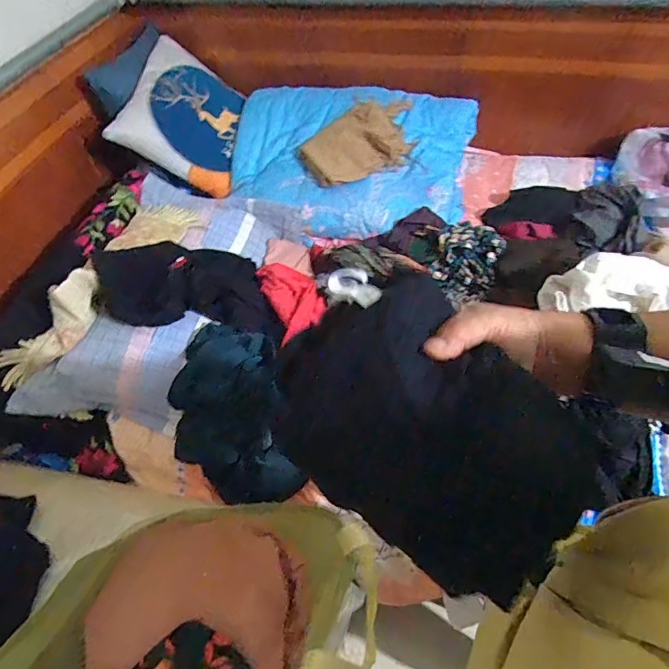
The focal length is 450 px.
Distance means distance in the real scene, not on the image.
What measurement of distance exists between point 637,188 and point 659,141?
5.94 inches

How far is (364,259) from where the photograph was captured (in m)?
1.069

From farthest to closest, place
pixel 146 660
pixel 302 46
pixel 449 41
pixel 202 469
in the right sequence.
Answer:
pixel 302 46
pixel 449 41
pixel 202 469
pixel 146 660

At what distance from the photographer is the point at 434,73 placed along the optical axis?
1.285 m

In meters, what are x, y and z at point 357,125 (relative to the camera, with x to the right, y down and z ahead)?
(0.058, -0.530, 1.134)

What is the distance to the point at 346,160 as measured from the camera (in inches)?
45.41

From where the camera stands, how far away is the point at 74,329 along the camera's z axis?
880 millimetres

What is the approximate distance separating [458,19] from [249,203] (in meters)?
0.654

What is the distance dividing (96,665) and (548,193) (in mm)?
1256

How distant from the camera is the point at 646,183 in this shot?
1.063 metres

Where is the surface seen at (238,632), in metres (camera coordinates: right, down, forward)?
(-0.117, 0.363, 0.544)

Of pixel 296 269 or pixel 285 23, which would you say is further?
pixel 285 23

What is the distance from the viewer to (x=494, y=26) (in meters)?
1.027

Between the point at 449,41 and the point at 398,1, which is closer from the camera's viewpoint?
the point at 398,1

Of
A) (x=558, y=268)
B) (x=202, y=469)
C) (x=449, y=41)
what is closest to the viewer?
(x=202, y=469)

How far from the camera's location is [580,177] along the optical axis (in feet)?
3.958

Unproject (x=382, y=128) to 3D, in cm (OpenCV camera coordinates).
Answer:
(12.4, -53.1, 115.4)

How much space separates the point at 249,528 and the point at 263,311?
488 millimetres

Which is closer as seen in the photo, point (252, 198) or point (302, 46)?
point (252, 198)

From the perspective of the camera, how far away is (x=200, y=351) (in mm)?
898

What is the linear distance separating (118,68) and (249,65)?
1.402ft

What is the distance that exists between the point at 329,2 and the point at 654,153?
2.888ft

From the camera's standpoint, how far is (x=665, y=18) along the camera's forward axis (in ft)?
2.885
